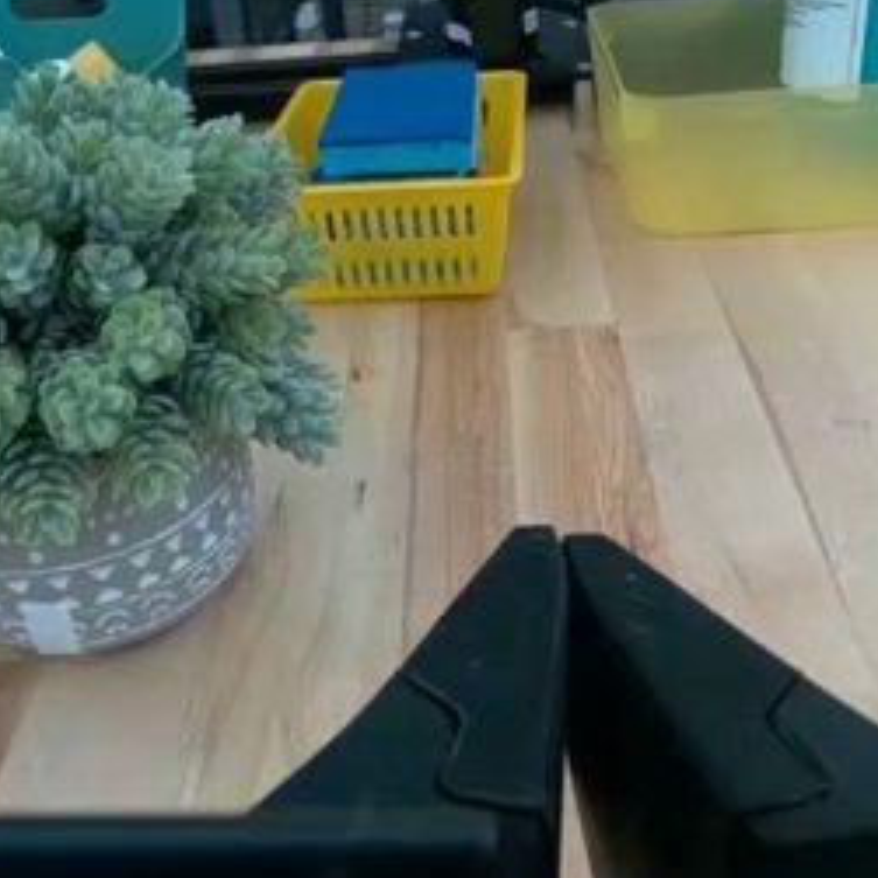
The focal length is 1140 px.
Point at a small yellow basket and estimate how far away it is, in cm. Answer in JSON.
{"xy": [414, 232], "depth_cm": 45.9}
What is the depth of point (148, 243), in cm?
27.3
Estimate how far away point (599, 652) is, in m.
0.083
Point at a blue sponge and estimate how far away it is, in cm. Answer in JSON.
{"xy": [400, 131], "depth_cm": 47.3}
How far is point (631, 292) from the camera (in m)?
0.477
